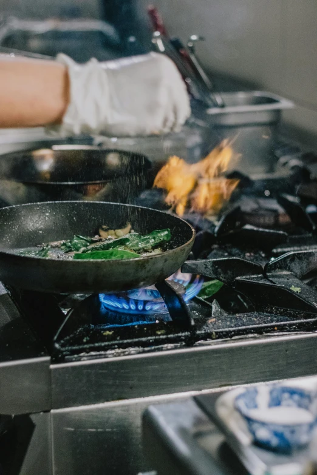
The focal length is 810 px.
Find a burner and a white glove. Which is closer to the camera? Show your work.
Burner: pixel (150, 297), depth ~ 98.1 cm
White glove: pixel (126, 96), depth ~ 109.8 cm
Compare the depths: 98.1 < 109.8
Closer: burner
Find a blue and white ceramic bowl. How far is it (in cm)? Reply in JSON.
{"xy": [277, 416], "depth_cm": 71.9}
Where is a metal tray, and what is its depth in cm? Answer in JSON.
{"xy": [248, 108], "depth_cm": 156.9}
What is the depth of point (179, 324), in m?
0.908
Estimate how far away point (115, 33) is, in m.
2.111
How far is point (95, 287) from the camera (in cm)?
86.9
